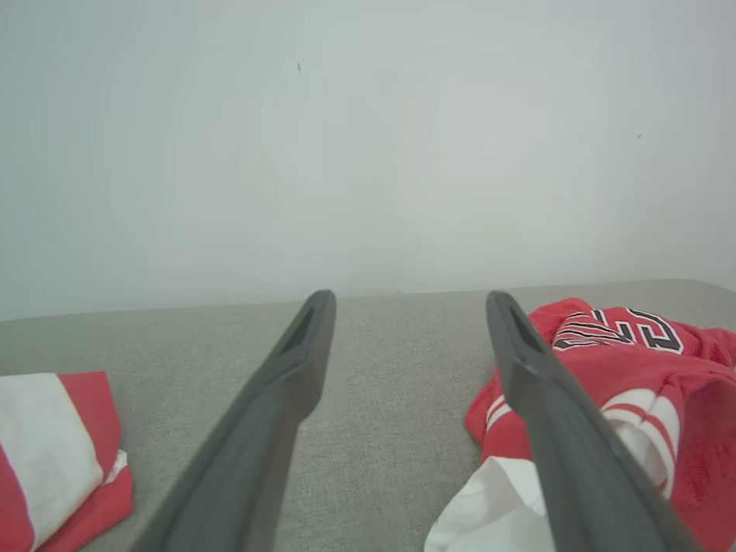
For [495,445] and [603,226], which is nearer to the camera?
[495,445]

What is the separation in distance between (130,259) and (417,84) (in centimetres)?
48.4

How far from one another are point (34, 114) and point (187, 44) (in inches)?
8.06

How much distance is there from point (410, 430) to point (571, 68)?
59.8 cm

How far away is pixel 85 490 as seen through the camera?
0.211m

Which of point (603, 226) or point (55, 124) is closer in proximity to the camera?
point (55, 124)

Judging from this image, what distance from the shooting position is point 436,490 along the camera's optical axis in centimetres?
22.8

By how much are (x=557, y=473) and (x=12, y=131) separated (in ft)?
2.173

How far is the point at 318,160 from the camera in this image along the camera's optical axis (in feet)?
1.828

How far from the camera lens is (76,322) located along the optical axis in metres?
0.408

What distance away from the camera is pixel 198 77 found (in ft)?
1.615

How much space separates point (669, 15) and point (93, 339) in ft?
2.955

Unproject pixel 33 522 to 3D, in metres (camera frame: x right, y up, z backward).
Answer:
(-0.169, -0.124, -0.187)

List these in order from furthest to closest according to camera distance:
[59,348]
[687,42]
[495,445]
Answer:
1. [687,42]
2. [59,348]
3. [495,445]

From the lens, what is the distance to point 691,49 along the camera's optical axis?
58.3 cm

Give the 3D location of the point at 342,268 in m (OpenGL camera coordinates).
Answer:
(-0.041, 0.011, -0.632)

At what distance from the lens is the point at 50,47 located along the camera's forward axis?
454 mm

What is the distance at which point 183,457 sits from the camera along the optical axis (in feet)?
0.801

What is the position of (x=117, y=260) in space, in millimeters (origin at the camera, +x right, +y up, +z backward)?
(-358, 22, -564)

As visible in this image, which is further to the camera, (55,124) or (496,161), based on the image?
(496,161)

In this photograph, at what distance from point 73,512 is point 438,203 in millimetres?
554

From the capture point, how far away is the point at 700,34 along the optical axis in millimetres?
574

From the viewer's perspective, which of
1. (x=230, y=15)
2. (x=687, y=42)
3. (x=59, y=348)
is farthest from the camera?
(x=687, y=42)
